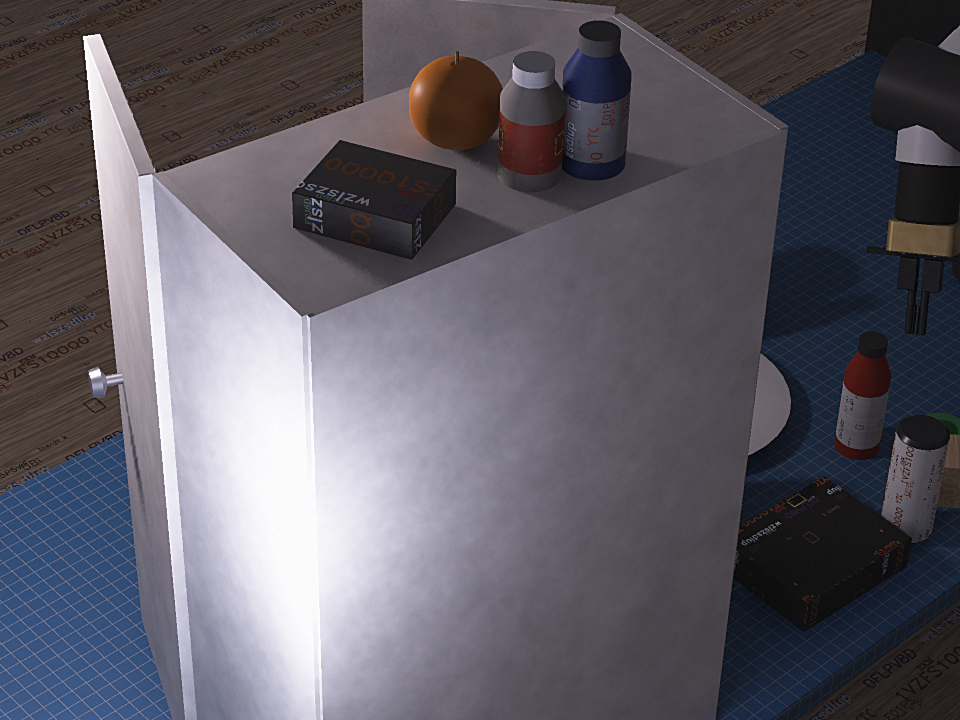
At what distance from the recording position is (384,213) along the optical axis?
155.7 centimetres

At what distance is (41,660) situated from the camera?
215.9cm

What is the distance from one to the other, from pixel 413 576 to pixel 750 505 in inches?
27.99

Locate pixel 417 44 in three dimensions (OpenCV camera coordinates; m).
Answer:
(-0.052, -0.264, 1.890)

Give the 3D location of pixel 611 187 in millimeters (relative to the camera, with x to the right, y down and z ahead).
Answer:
(96, -125, 1644)

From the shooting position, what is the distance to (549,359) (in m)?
1.69

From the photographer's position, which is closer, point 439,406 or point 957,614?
point 439,406

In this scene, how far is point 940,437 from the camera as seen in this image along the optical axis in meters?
2.24

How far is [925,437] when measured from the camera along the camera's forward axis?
7.343 ft

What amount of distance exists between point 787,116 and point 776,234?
27.4 centimetres

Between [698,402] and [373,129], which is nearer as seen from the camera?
[373,129]

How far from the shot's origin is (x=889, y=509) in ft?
7.54

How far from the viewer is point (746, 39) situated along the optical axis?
15.238 ft

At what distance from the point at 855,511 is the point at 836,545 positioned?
0.06 metres

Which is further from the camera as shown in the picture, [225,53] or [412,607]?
[225,53]

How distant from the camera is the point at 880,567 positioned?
7.374ft

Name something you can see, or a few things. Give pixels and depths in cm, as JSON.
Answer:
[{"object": "box", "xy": [817, 553], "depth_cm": 223.9}]

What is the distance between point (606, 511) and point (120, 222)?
1.485 ft
